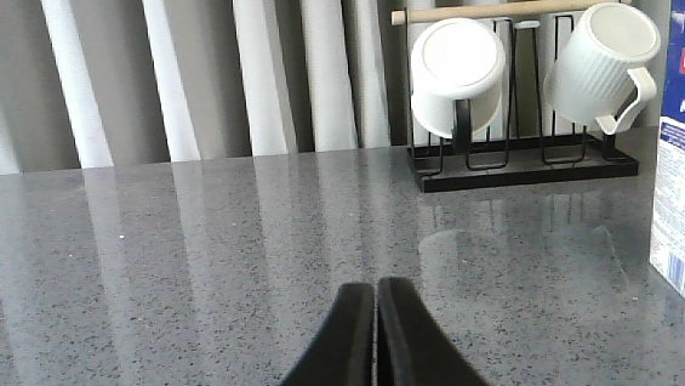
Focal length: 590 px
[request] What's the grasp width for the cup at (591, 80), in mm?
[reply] 92
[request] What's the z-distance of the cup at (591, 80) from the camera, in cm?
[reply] 55.6
